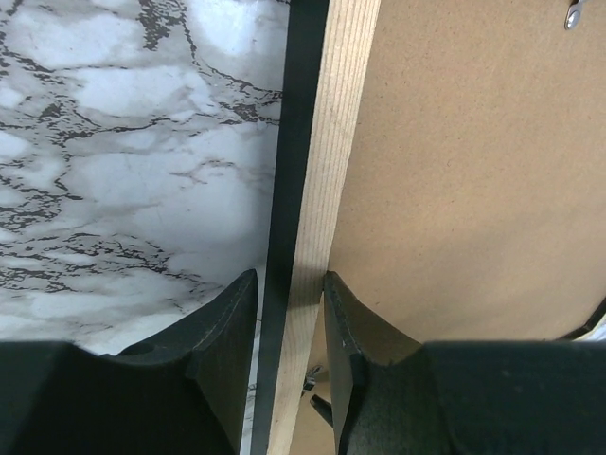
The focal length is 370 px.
- From the camera, how far is the surface at (538,100)?
- 162 millimetres.
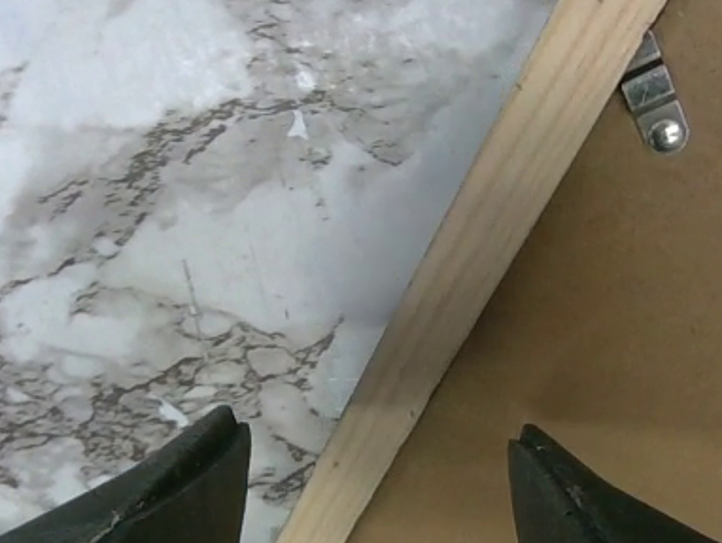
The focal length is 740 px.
- From the camera, how far is the surface at (2,284)?
- 198 millimetres.
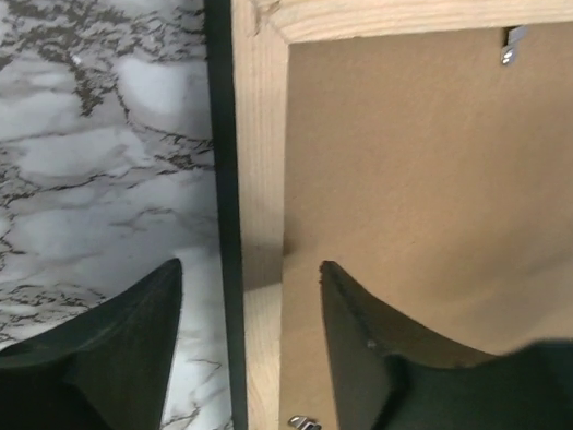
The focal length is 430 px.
- From the camera, how far is the surface at (394,402)?
- 64 millimetres.
